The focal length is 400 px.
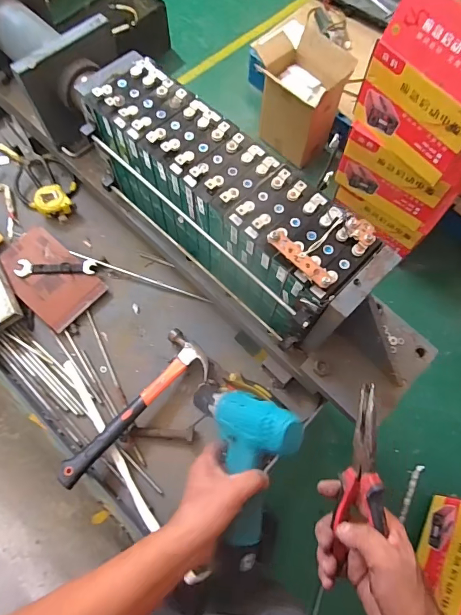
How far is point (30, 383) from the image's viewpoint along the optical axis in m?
0.77

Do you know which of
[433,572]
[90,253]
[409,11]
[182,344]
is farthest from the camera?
[433,572]

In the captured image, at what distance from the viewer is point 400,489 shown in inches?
53.28

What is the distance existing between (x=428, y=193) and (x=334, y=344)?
85.9 cm

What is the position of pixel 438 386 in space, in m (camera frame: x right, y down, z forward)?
(0.818, 0.311, 1.557)

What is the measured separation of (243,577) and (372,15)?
2.30 meters

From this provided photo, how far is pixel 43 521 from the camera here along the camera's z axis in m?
1.18

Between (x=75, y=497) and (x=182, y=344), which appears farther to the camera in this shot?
(x=75, y=497)

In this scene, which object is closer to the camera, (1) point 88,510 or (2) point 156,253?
(2) point 156,253

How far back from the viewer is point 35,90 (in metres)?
0.77

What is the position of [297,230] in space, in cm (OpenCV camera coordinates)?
(9.5, -10.8, 57.0)

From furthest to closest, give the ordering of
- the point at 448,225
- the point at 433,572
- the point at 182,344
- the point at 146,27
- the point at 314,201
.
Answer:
the point at 146,27
the point at 448,225
the point at 433,572
the point at 182,344
the point at 314,201

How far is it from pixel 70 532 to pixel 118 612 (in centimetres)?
101.5

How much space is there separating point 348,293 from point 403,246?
1.14 metres

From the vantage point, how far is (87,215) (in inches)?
36.12

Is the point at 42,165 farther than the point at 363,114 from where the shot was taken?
No

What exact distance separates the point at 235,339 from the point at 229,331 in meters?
0.02

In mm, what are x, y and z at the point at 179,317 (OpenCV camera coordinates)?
(-105, 20, 831)

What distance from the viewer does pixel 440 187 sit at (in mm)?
1229

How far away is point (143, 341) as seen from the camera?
812 mm

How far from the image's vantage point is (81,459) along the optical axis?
0.68m

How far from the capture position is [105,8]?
1844 mm

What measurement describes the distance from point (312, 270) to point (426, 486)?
144.4 centimetres
